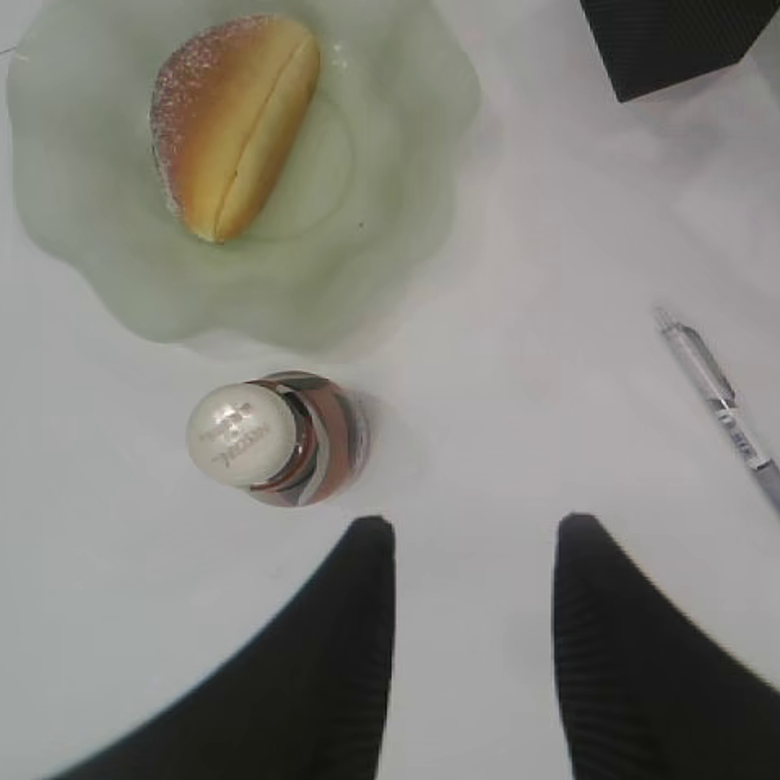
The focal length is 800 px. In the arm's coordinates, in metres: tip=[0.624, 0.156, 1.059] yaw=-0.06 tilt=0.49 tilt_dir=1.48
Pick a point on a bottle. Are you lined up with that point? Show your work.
Bottle: at (283, 437)
Where the gripper would land: (456, 492)
Offset right in the image ≈ -0.055 m
Offset up in the image ≈ 0.023 m
Image right, in the arm's axes = (cos(yaw), sin(yaw)) = (cos(-0.06), sin(-0.06)) = (0.998, -0.060)
Image up, in the arm's axes = (-sin(yaw), cos(yaw)) = (0.060, 0.998)
Move = offset right × image right + offset up × image up = -0.055 × (0.998, -0.060) + 0.023 × (0.060, 0.998) = (-0.054, 0.026) m
New position = tip + move = (0.624, 0.156) + (-0.054, 0.026) = (0.570, 0.182) m
Length of the move = √((-0.054)² + 0.026²) = 0.060 m
Lined up (within 0.02 m)? 0.060 ≥ 0.02, so no
